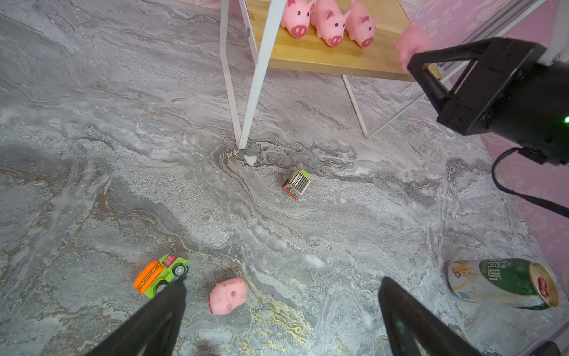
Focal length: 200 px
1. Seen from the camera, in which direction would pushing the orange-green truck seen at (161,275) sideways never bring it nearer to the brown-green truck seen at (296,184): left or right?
left
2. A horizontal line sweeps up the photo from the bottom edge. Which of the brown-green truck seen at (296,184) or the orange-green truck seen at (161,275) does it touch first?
the orange-green truck
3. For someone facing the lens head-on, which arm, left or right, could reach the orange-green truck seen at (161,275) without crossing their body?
right
